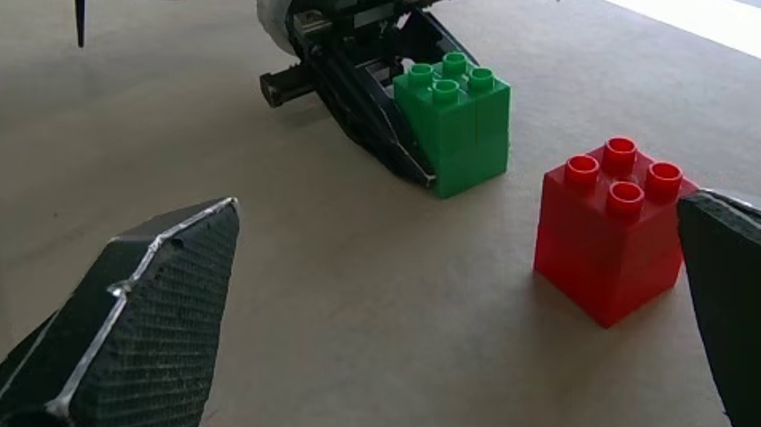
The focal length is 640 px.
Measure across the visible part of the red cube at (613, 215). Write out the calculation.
Physical span: about 5.1 cm
Endpoints: (593, 319), (628, 140)
Apparent span = sqrt((628 - 593)^2 + (319 - 140)^2) = 182 px
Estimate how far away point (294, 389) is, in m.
0.163
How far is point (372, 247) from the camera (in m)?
0.204
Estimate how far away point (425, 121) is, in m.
0.219
